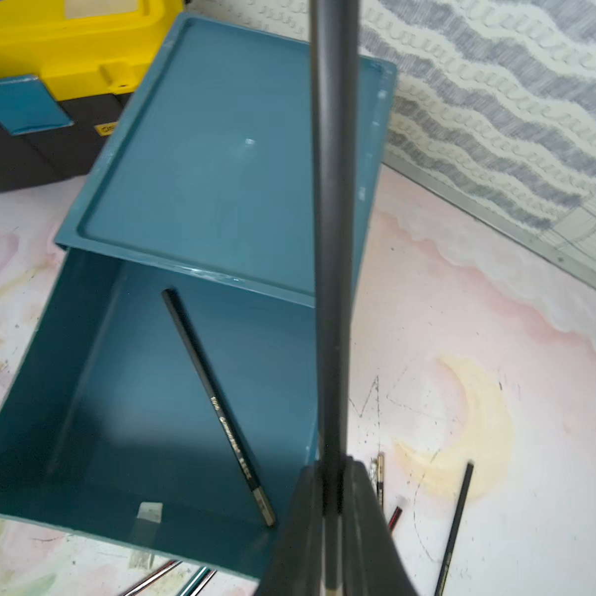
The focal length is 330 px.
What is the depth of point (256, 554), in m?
0.187
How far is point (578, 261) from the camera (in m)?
0.496
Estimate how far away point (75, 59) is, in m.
0.331
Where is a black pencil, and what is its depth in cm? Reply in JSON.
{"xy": [169, 294], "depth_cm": 26.0}
